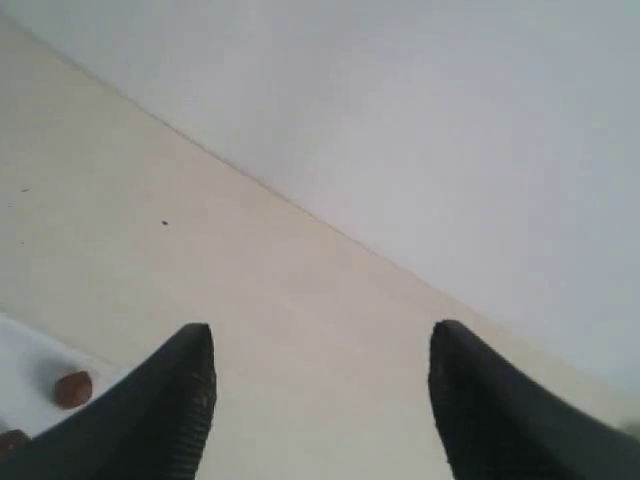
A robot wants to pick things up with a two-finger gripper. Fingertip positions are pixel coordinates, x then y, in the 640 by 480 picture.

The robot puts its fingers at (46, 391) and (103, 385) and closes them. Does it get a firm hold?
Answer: Yes

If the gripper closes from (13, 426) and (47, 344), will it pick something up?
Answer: No

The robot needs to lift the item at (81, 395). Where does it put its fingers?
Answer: [[42, 388], [106, 392]]

